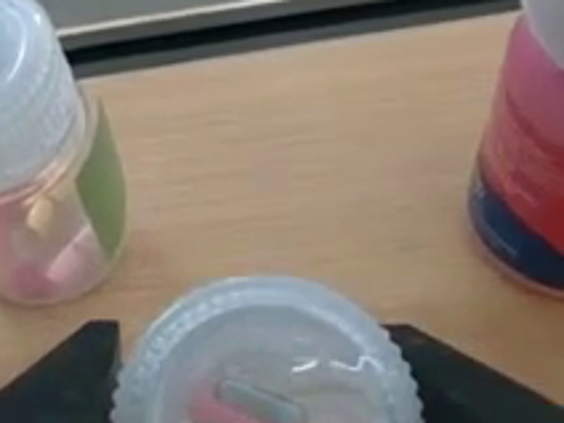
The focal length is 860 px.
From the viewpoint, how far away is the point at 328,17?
0.877ft

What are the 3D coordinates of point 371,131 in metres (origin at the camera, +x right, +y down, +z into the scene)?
(0.021, -0.020, 0.218)

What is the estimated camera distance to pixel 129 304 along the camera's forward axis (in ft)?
0.626

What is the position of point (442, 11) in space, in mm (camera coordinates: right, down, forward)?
(47, -60, 265)

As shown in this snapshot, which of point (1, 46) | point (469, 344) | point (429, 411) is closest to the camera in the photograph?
point (429, 411)

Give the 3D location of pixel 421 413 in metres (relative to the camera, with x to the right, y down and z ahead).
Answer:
(0.014, 0.021, 0.090)

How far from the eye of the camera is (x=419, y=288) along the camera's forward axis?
0.643 ft

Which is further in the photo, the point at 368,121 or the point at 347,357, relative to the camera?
the point at 368,121

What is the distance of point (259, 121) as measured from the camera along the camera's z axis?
0.218m

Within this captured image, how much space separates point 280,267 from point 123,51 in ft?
0.327

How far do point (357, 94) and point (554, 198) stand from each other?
80 millimetres

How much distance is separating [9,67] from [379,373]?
0.078 m

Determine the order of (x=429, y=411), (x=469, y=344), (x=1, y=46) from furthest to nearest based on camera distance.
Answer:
(x=469, y=344), (x=1, y=46), (x=429, y=411)

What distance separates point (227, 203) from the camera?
20.7 centimetres

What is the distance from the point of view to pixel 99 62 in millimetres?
258

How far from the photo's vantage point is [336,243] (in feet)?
0.663

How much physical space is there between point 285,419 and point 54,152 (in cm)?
7.5

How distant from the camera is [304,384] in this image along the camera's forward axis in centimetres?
9.0

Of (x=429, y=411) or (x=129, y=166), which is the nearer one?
(x=429, y=411)

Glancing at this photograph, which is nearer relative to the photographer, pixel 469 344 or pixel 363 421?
pixel 363 421

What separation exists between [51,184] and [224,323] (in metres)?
0.069

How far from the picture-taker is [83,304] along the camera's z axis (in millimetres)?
190
